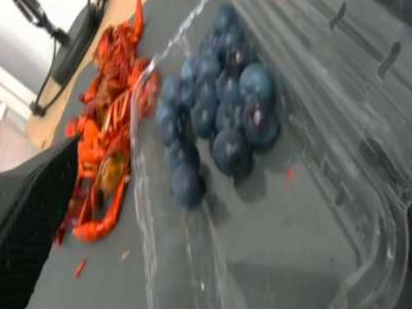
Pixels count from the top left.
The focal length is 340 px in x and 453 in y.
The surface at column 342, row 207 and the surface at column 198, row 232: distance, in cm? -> The vector from the surface at column 342, row 207 to the surface at column 198, row 232 has a length of 9 cm.
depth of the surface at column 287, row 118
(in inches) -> Measured from the camera, the surface at column 287, row 118 is 7 in away.
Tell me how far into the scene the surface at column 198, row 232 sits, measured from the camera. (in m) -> Measured from the camera, the surface at column 198, row 232 is 0.20 m away.
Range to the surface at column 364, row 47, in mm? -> Seen from the camera, the surface at column 364, row 47 lies at a depth of 158 mm.
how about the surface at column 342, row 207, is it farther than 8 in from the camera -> nope
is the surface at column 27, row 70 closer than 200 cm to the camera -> yep
